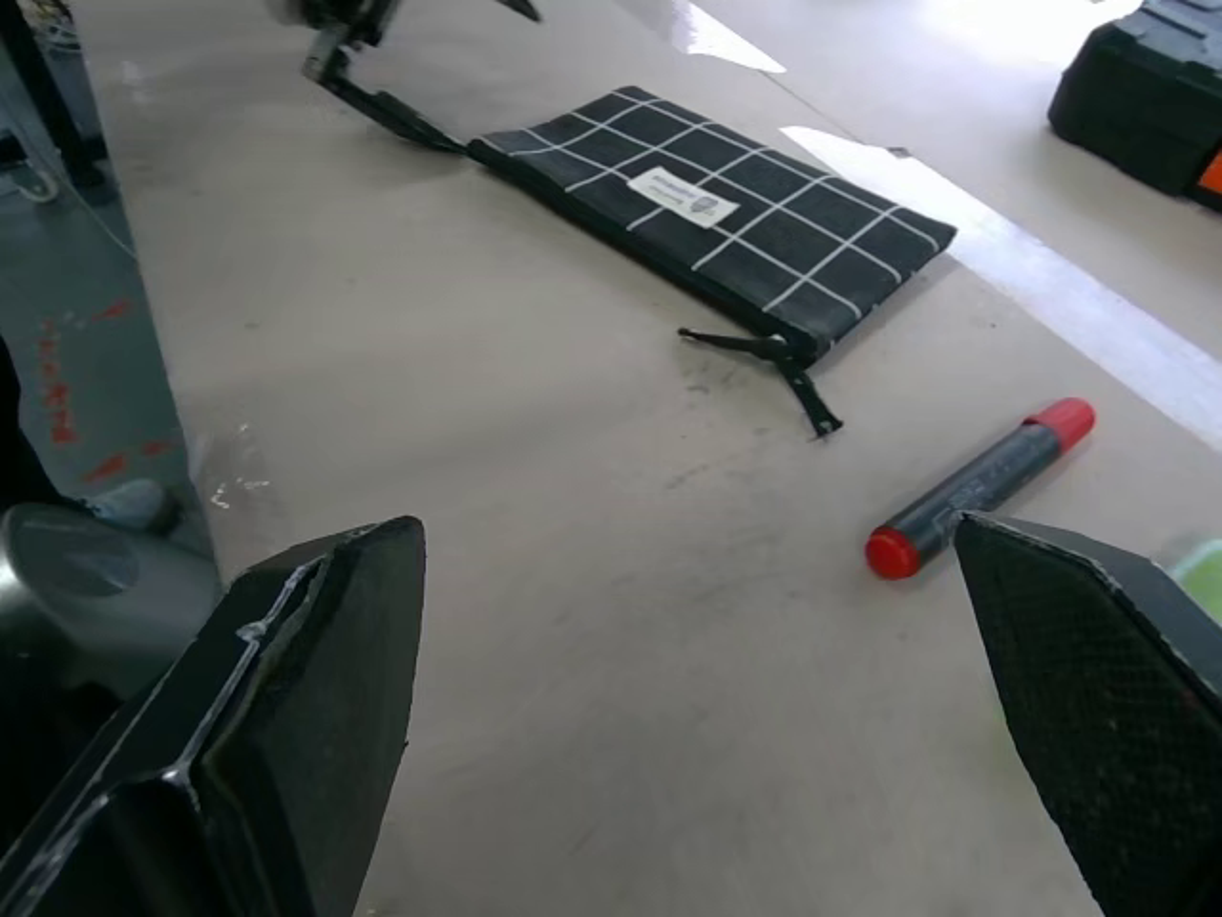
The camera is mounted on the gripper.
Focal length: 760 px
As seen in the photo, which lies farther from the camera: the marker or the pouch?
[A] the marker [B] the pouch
B
